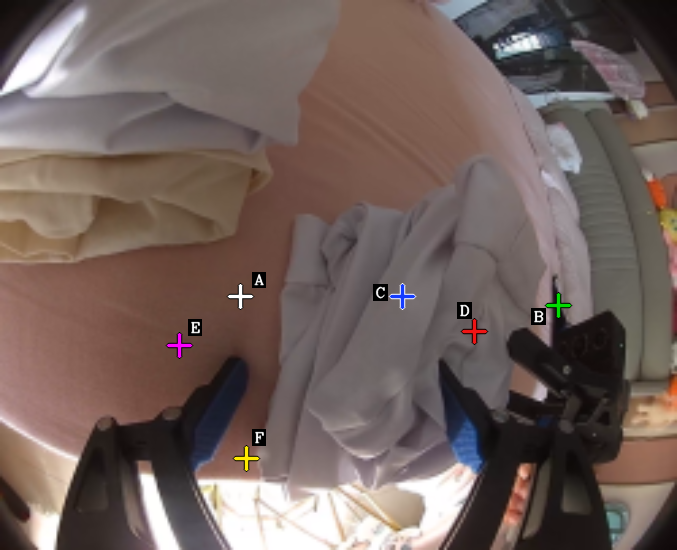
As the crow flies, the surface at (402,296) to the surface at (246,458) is 10.2 cm.
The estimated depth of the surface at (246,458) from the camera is 10.2 cm.
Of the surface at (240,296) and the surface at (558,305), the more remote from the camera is the surface at (558,305).
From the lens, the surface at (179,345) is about 9.3 cm away.
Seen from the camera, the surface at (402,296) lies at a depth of 8.6 cm.
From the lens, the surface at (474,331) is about 10.0 cm away.
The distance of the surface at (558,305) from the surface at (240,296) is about 62.3 cm.
